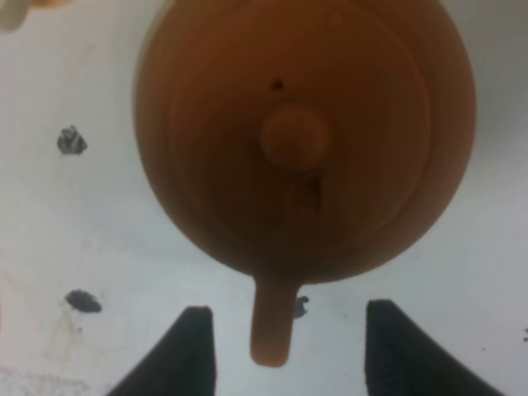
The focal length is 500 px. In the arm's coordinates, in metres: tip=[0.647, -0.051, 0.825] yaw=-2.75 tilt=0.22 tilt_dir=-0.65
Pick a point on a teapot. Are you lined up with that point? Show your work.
Teapot: pixel (301, 140)
Spot straight below the gripper: (278, 310)
Offset right in the image ≈ 0.005 m
Offset up in the image ≈ 0.044 m
Image right, in the arm's axes = (cos(yaw), sin(yaw)) = (cos(-2.75), sin(-2.75)) = (-0.924, -0.382)
Image up, in the arm's axes = (-sin(yaw), cos(yaw)) = (0.382, -0.924)
Move = offset right · image right + offset up · image up = 0.005 · (-0.924, -0.382) + 0.044 · (0.382, -0.924) = (0.012, -0.043) m
Target = tip + move = (0.647, -0.051) + (0.012, -0.043) = (0.659, -0.094) m
Distance to move = √(0.012² + (-0.043)²) = 0.045 m
Lined up (within 0.02 m)? 0.045 ≥ 0.02, so no
